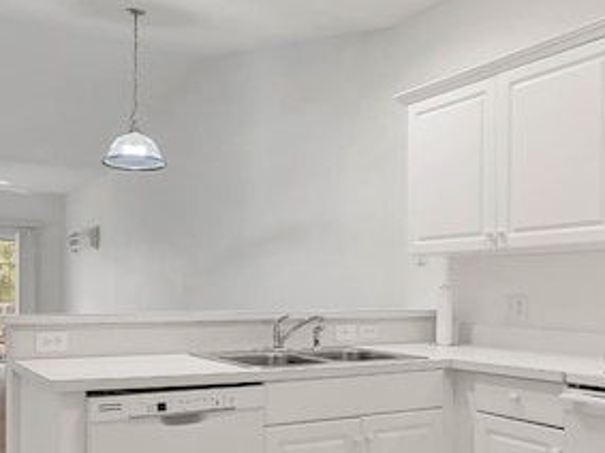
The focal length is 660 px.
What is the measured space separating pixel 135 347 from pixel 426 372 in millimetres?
1132

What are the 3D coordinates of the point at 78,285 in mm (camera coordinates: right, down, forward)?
(-3236, 843, 9116)

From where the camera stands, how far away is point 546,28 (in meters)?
3.27

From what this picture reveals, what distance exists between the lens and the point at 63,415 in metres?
1.77

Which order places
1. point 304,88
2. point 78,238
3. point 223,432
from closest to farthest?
point 223,432, point 304,88, point 78,238

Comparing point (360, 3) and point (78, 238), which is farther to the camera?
point (78, 238)

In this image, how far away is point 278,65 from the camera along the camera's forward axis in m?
4.75

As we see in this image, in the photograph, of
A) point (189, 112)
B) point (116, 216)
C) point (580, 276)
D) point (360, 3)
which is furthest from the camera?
point (116, 216)

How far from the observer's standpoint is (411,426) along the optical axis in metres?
2.53

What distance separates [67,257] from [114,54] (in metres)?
5.71

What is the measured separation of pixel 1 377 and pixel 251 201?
16.4 feet

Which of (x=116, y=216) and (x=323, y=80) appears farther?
(x=116, y=216)

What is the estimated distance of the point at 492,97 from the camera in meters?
2.99

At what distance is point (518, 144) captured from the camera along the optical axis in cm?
288

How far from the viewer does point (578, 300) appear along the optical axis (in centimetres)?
295

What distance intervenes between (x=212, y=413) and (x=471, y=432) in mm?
1106

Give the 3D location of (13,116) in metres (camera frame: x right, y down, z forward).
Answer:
(-2.76, -1.05, 6.12)

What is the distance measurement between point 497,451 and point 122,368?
4.65 ft

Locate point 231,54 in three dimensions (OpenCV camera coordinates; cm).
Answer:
(-54, -124, 499)

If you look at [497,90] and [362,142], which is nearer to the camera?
[497,90]

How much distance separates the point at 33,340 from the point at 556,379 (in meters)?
1.81

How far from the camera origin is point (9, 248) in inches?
385

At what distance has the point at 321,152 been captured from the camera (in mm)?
4359
